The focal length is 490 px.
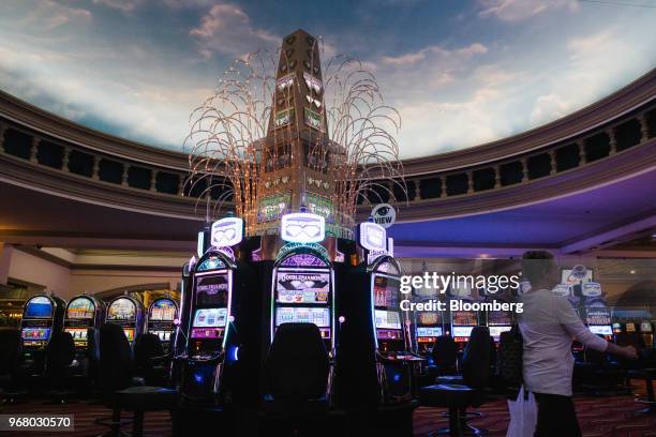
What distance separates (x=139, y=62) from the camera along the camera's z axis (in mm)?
9234

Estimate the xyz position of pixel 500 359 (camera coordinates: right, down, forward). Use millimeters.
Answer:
(751, 616, 2137)

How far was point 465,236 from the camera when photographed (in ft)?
36.2

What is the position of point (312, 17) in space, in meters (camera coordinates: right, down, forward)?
(-0.28, -3.60, 8.76)

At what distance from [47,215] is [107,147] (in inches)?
66.8

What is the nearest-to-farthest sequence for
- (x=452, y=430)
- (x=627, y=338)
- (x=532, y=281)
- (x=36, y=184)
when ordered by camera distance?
(x=532, y=281), (x=452, y=430), (x=627, y=338), (x=36, y=184)

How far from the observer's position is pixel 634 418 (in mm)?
4816

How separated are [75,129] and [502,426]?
8.25 metres

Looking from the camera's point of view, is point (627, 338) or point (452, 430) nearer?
point (452, 430)

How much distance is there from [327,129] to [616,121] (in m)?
5.01

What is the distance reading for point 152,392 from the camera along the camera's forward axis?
320 centimetres

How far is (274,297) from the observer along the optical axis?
3.91 metres

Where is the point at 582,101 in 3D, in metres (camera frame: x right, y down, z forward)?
(4.85, -2.24, 9.32)

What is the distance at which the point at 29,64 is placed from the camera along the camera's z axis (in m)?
8.59

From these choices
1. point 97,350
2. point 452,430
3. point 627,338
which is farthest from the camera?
point 627,338

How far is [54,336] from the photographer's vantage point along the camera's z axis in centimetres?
627

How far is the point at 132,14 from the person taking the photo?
8305 millimetres

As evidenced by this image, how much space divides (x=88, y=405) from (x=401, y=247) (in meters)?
7.24

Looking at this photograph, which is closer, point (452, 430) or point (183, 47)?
point (452, 430)

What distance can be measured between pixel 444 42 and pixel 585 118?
2.82 meters

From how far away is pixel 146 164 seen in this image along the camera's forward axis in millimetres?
9789

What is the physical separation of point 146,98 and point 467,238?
24.9ft

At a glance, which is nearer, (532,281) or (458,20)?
(532,281)
